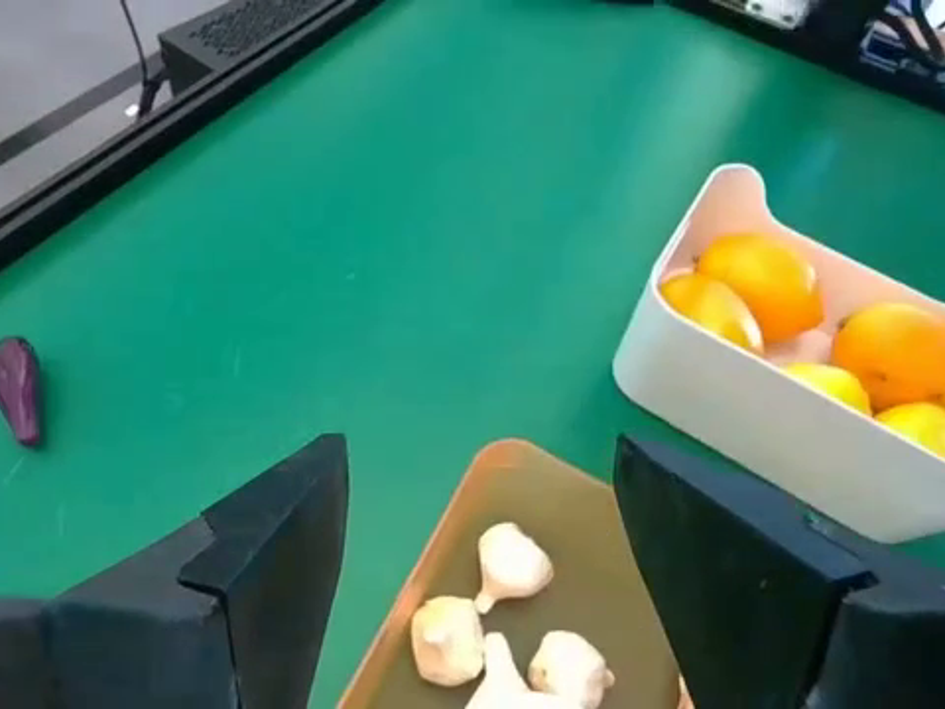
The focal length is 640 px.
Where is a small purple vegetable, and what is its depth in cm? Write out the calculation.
Position in the image: (12, 357)
Edges: (14, 337), (14, 436)
Apparent size = 436 - 337 = 99 px
True size ≈ 5.1 cm
Depth = focal length × true size / apparent size = 640 × 5.1 / 99 = 33.0 cm
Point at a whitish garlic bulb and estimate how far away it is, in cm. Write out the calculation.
Position in the image: (445, 629)
Edges: (412, 642), (483, 642)
Apparent size = 483 - 412 = 71 px
True size ≈ 3.0 cm
Depth = focal length × true size / apparent size = 640 × 3.0 / 71 = 27.0 cm
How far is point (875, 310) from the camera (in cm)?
35.6
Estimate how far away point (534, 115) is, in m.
0.506
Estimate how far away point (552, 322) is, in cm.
39.1
